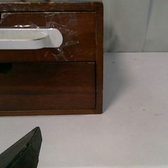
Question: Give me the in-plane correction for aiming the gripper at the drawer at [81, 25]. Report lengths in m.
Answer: Jog 0.039 meters to the left and 0.008 meters up.

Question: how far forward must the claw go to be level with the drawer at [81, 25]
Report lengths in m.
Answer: Roughly 0.230 meters.

